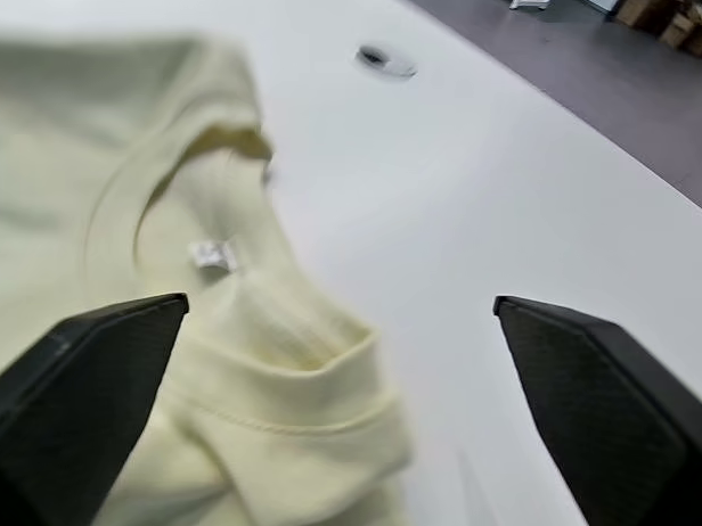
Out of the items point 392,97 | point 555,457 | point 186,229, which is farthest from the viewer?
point 392,97

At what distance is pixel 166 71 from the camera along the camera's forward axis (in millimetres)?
213

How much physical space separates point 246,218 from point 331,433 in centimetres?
10.7

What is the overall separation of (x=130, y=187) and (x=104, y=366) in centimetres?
13.6

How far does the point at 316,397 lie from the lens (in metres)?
0.115

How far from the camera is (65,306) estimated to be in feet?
0.421

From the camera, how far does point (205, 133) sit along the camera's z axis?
0.640 feet

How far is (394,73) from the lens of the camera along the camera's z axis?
32.2 cm

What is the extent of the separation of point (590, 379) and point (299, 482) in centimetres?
8.6

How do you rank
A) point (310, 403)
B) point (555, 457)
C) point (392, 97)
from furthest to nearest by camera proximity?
point (392, 97)
point (310, 403)
point (555, 457)

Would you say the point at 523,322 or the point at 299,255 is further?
the point at 299,255

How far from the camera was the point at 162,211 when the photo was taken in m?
0.167

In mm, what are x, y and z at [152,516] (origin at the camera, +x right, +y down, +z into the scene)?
(-60, 76, 99)

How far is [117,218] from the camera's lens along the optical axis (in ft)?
0.519

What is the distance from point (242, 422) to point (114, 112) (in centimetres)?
18.9

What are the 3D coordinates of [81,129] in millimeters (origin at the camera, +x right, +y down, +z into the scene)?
(-145, -72, 187)

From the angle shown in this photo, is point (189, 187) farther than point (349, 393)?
Yes

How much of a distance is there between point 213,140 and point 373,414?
0.168m

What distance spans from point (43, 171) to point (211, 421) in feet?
0.493

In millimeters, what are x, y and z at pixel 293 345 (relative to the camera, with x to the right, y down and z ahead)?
(-22, 31, 129)

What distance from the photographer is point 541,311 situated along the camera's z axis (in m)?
0.081

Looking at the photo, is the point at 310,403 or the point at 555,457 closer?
the point at 555,457

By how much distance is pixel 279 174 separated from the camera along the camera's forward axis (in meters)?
0.203
